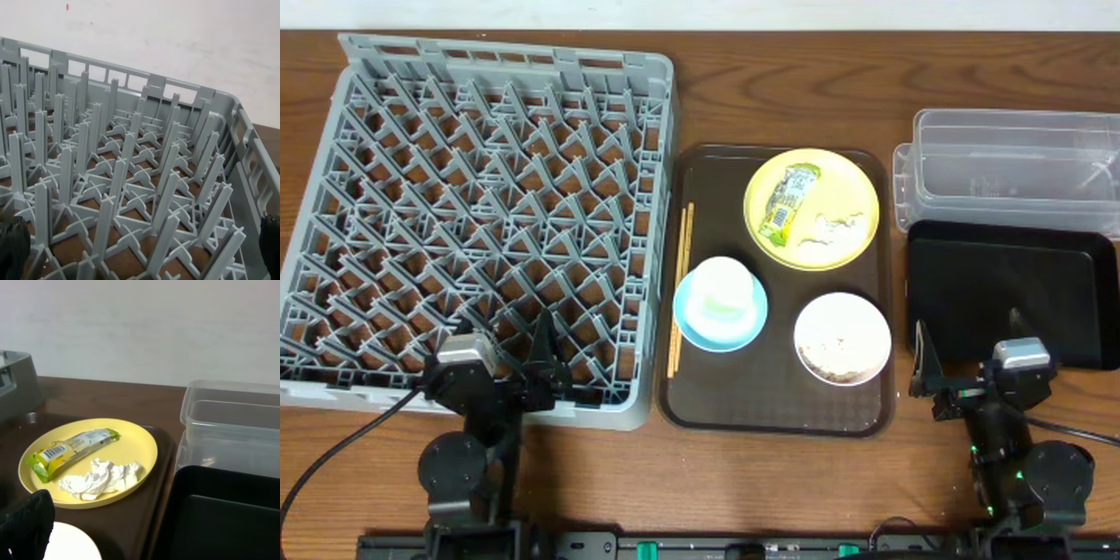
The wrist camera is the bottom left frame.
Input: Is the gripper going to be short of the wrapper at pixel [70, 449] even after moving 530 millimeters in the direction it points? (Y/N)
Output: N
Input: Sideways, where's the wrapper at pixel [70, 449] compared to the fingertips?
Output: left: 0.143 meters
